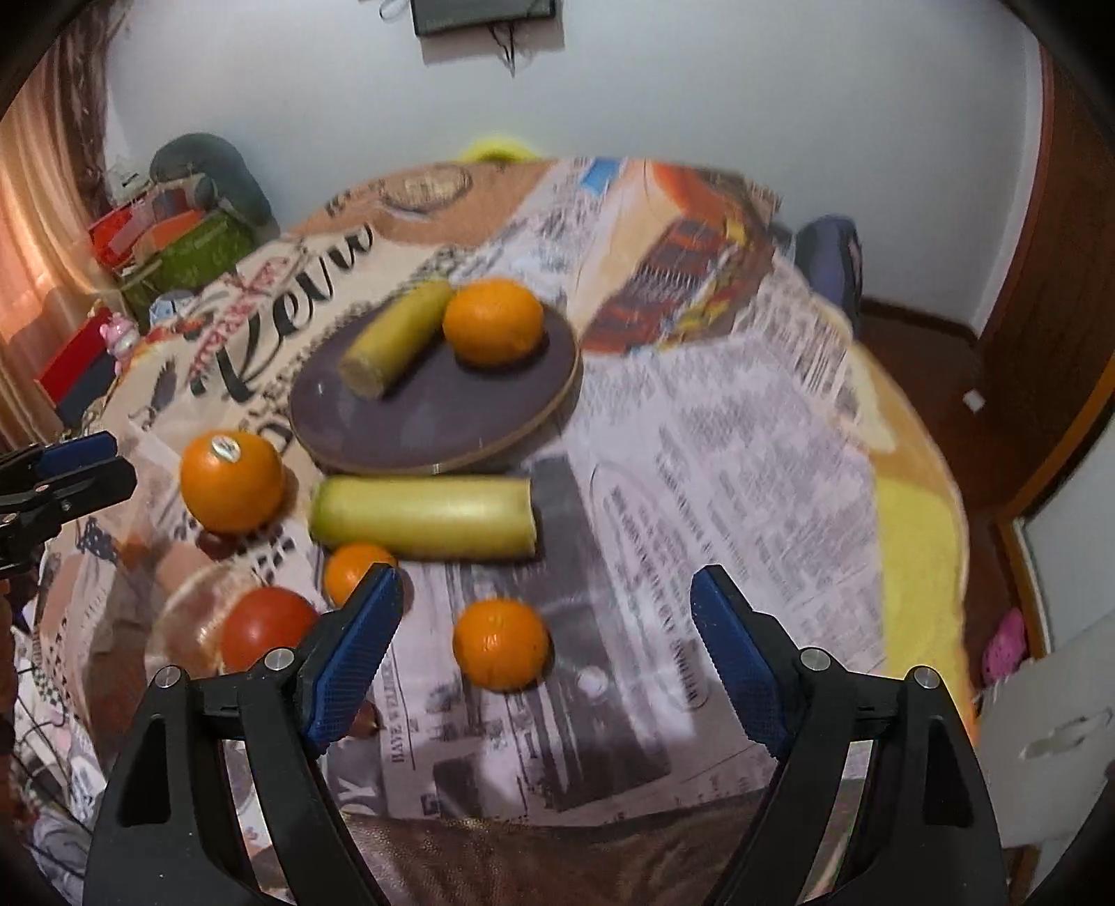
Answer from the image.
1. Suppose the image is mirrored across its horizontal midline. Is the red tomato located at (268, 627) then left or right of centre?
Left.
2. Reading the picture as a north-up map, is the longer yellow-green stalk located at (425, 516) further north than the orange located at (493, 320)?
No.
